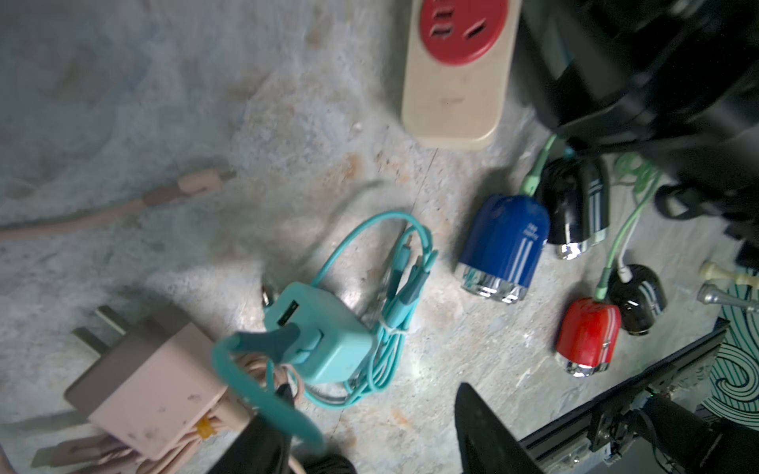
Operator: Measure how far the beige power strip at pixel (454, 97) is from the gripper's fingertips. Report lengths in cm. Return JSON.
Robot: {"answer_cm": 11.9}
